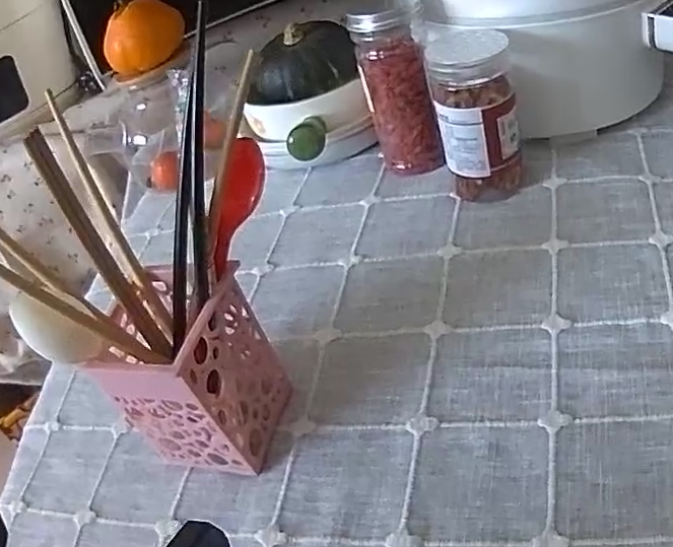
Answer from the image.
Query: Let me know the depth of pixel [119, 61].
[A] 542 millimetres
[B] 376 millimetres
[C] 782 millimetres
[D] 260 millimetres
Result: [A]
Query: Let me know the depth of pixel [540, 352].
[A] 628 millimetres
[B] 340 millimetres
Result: [B]
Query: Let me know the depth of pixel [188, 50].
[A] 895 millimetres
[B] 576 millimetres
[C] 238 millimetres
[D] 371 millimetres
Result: [B]
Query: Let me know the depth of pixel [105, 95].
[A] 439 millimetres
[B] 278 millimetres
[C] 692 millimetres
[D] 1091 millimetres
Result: [C]
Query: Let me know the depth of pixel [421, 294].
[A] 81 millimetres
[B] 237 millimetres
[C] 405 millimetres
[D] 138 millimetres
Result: [C]
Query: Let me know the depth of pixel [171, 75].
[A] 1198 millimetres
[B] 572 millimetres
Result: [B]
